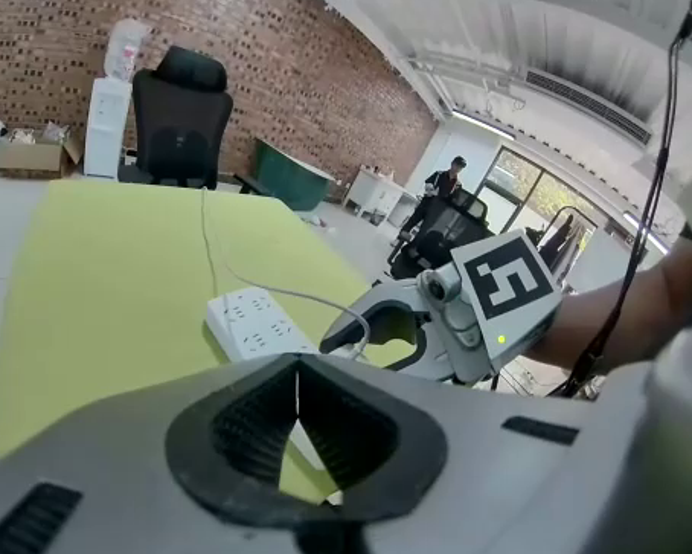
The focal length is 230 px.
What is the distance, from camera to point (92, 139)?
2.967ft

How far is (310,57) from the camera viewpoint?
1.902 m

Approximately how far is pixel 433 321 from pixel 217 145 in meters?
1.257

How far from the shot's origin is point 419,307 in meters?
0.208

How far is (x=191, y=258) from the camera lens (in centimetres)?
30.2

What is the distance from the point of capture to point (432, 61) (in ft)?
8.132

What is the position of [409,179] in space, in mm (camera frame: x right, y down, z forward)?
(1480, -2136, 4930)

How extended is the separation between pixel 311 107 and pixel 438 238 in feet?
7.194

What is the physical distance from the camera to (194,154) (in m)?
0.872

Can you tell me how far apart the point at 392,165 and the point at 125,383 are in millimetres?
4881

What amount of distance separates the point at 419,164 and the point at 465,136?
111.9 cm

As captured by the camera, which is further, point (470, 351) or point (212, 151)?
point (212, 151)

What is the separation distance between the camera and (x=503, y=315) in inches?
6.35

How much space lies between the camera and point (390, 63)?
2.595 meters

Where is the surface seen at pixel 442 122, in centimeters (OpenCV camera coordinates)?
(222.3, -318.1, 427.5)

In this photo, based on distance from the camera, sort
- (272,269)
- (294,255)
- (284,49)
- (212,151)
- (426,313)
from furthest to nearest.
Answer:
(284,49) → (212,151) → (294,255) → (272,269) → (426,313)

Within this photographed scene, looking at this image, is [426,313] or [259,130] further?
[259,130]
